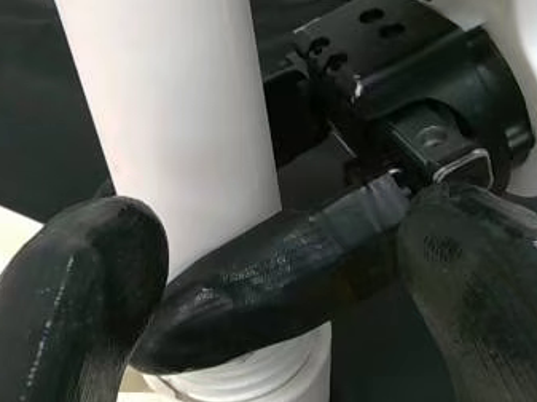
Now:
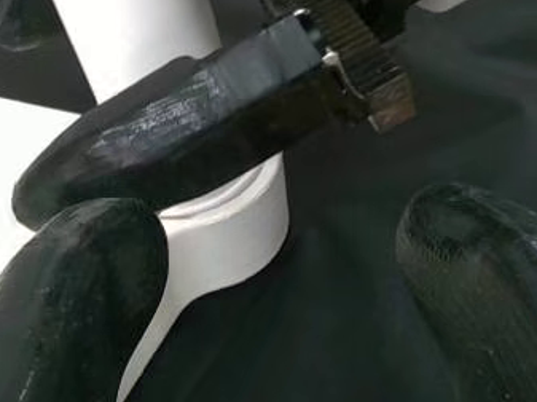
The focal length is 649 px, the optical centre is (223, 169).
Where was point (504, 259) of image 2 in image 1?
on the gripper
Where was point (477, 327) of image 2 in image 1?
on the gripper
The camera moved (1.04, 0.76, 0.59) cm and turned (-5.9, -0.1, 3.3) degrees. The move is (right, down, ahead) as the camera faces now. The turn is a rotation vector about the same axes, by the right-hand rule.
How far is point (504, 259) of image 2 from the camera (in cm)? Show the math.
Same point in image 1: it moves with the camera, so can't triangulate
Depth: about 7.2 cm
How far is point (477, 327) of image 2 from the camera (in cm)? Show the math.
Same point in image 1: it moves with the camera, so can't triangulate
Depth: about 7.7 cm
